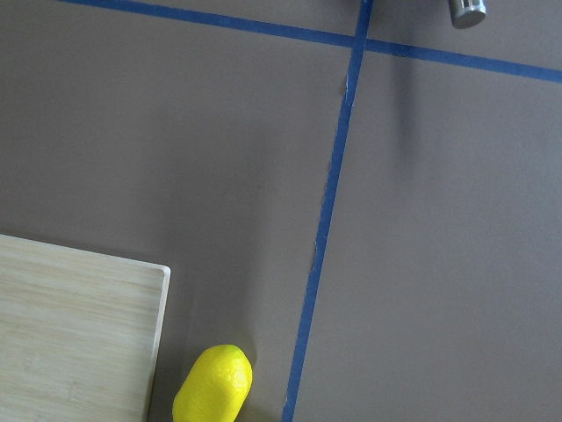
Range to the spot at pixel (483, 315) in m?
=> 0.359 meters
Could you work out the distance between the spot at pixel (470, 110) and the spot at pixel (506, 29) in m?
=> 0.077 meters
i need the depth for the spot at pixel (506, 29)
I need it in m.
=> 0.354 meters
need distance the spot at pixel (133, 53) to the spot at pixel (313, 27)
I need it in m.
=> 0.165 meters
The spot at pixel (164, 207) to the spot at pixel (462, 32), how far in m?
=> 0.308 meters
